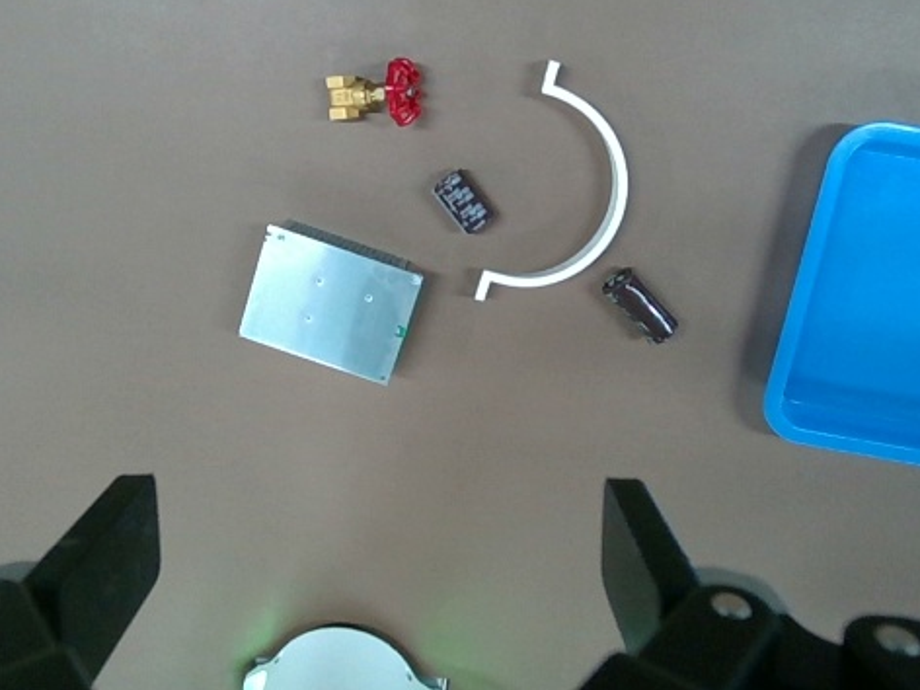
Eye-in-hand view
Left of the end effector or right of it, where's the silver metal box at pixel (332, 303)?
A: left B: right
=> A
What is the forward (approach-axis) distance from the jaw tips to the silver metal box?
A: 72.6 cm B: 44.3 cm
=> B
